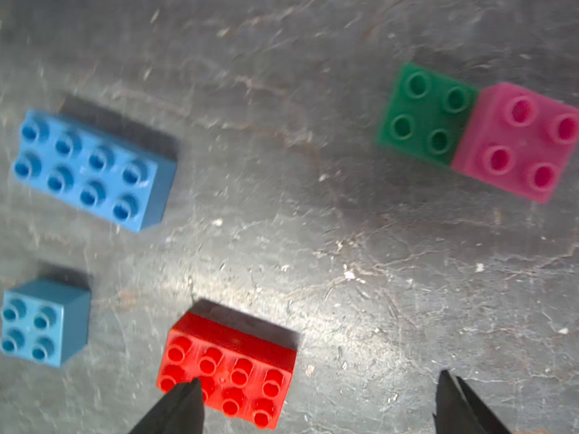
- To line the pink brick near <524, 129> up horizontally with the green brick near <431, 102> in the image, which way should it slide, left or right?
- Left
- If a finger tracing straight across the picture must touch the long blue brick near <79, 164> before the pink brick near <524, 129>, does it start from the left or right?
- Left
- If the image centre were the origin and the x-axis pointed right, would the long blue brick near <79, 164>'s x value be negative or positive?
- Negative
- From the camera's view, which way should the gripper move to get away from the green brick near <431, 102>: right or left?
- Left
